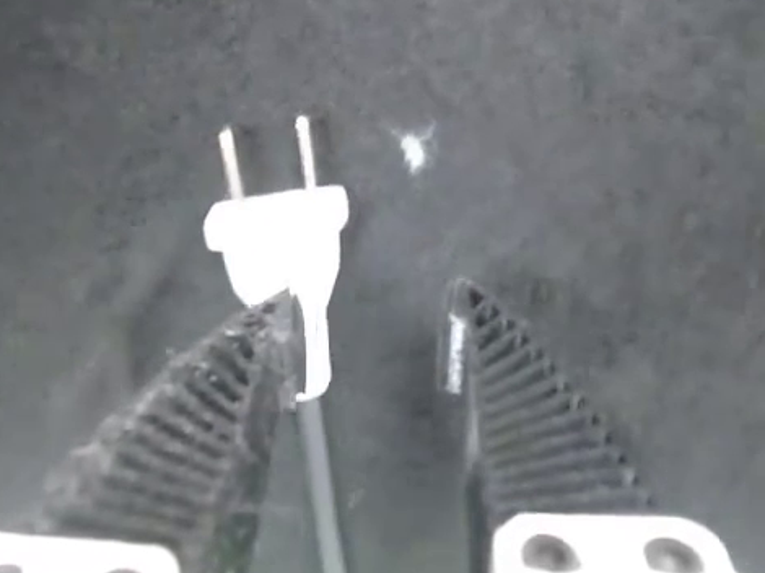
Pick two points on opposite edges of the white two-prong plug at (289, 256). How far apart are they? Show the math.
Physical size ≈ 2.3 cm
Opposite edges: (211, 249), (339, 262)
Size in the image = √((339 − 211)² + (262 − 249)²) = 129 px
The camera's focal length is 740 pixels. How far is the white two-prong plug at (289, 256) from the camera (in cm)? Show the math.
Depth = focal length × physical size / size in the image = 740 × 2.3 / 129 = 13.2 cm
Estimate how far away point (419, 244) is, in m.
0.14
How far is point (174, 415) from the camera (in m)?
0.09
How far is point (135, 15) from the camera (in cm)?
12.2
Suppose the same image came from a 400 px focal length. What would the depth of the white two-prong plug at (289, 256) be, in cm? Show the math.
Depth = focal length × physical size / size in the image = 400 × 2.3 / 129 = 7.1 cm
